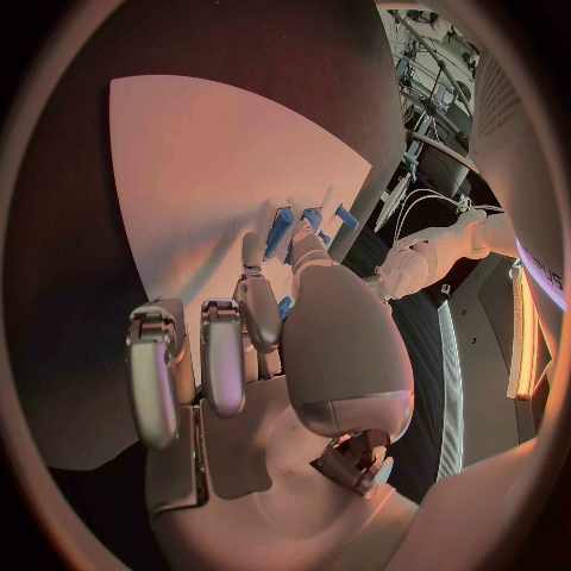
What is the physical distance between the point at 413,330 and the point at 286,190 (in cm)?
190.1

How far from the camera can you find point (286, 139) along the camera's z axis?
11.0 centimetres

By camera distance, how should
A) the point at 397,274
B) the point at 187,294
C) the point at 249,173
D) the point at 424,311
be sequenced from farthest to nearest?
1. the point at 424,311
2. the point at 397,274
3. the point at 187,294
4. the point at 249,173

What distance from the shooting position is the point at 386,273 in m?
0.348

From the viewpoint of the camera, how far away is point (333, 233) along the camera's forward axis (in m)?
0.348

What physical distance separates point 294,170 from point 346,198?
18.4 centimetres

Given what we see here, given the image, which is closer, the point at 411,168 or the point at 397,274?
the point at 397,274

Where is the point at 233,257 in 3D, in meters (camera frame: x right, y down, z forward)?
(-0.046, -0.021, 0.152)

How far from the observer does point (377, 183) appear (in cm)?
40.8

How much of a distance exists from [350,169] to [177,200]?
248 millimetres

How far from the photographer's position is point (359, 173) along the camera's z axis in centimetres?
25.6

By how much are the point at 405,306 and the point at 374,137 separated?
1.859 metres

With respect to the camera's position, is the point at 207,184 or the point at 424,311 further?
the point at 424,311

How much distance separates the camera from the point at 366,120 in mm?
168

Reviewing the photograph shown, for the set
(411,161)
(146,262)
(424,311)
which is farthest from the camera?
(424,311)

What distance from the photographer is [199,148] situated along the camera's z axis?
0.233 ft

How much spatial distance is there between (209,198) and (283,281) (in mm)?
213

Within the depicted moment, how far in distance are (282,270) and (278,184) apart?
14.0 cm

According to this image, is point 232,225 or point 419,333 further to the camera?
point 419,333

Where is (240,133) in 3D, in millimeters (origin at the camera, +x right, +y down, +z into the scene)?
(-26, -77, 83)

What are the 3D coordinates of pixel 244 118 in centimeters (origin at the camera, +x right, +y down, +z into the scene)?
(-2.3, -8.2, 7.8)

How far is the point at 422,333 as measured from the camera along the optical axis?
1387 millimetres

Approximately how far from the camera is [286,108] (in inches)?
3.59
